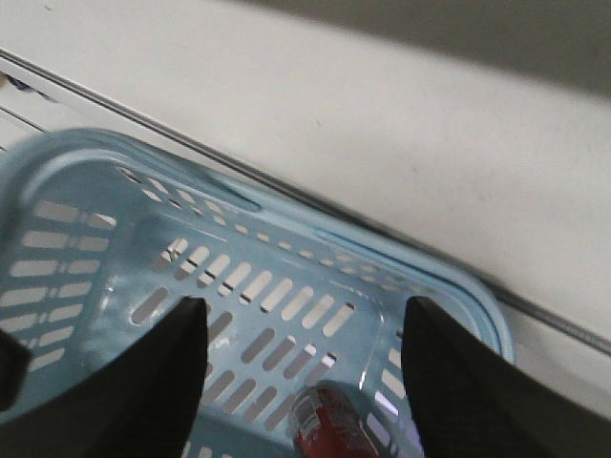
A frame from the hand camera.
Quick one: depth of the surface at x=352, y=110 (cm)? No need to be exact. 34
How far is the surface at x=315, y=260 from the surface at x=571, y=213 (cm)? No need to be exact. 18
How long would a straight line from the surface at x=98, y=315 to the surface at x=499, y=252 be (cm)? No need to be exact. 30
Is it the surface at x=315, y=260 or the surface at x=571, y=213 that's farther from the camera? surface at x=315, y=260
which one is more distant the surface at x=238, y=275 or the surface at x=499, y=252 surface at x=238, y=275
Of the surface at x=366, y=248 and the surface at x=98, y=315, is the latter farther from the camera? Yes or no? Yes
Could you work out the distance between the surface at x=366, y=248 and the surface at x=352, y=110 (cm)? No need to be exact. 15
